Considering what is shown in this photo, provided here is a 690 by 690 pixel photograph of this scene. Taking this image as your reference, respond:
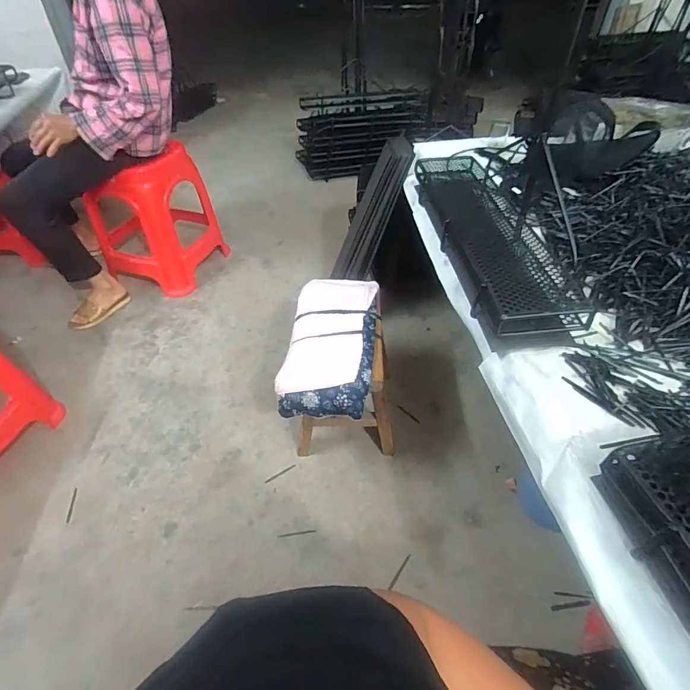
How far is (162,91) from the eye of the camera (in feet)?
3.93

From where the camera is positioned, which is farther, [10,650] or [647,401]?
[10,650]

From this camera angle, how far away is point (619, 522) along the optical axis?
0.48 meters

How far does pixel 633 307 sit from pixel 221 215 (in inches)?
68.55

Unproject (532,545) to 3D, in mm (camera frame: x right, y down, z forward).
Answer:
(429, 459, 958)

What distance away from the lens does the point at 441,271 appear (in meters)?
0.88

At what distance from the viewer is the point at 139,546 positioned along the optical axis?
0.95 m

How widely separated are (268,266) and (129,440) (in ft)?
2.73

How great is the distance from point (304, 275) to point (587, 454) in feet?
4.12

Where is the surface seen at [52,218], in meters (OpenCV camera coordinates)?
(-0.906, -0.391, 1.295)

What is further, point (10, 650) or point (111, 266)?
point (111, 266)

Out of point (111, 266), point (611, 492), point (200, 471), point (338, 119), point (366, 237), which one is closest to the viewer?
point (611, 492)

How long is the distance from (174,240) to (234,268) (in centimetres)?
25.8

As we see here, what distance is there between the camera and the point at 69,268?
1407 mm

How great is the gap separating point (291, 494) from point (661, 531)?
2.603ft

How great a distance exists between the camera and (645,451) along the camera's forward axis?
46.8cm

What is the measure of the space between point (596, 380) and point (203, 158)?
7.564 feet

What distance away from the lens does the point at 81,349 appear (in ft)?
4.45

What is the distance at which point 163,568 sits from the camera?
0.92m

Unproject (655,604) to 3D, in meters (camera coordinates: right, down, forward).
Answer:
(0.321, 0.268, 0.432)

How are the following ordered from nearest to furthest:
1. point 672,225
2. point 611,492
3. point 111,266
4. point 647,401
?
point 611,492
point 647,401
point 672,225
point 111,266

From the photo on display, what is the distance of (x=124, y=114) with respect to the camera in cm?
113.6

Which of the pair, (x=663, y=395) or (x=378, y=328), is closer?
(x=663, y=395)
